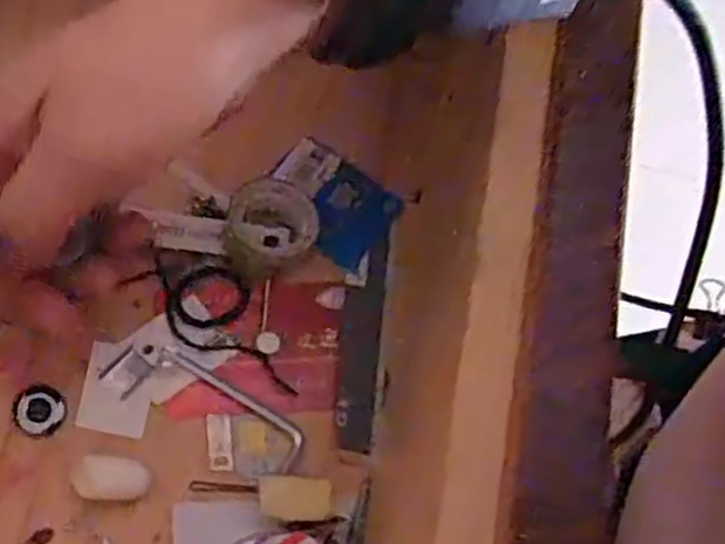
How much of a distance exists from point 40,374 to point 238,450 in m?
0.082

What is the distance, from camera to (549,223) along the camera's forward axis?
0.950ft

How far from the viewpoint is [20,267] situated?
11.31 inches

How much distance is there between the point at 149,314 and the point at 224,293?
3.2 centimetres

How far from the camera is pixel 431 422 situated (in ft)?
0.980

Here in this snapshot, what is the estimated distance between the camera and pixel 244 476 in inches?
11.08

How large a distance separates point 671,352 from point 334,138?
0.506 feet

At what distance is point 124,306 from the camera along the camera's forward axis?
29.8cm

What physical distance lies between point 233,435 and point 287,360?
3.8 centimetres

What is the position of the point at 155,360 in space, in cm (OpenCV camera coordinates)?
(-7.9, 3.3, 29.1)

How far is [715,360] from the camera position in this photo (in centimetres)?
29.4

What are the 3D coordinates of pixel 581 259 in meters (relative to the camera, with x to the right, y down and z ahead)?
(0.071, -0.002, 0.293)

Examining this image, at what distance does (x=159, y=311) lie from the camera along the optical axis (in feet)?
0.987

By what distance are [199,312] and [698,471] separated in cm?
18.1

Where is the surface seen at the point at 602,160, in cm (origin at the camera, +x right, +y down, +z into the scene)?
(7.4, -3.4, 28.6)

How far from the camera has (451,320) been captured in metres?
0.312

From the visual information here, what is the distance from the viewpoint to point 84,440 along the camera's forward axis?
0.273 meters

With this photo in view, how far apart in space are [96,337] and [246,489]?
83mm
